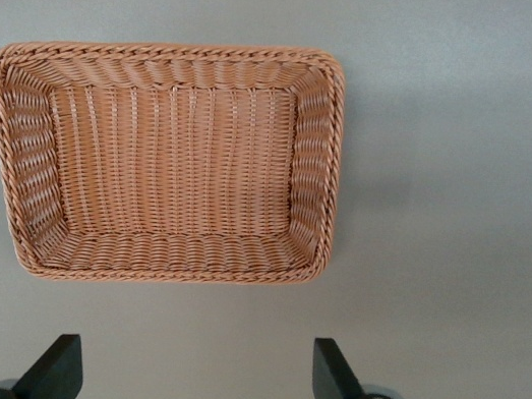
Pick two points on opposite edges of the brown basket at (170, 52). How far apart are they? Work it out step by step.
Actual size ≈ 24.3 cm
Opposite edges: (162, 279), (167, 43)
Apparent size = √((167 - 162)² + (279 - 43)²) = 236 px
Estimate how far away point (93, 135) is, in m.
0.45
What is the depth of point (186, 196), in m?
0.47
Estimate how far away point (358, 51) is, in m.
0.43
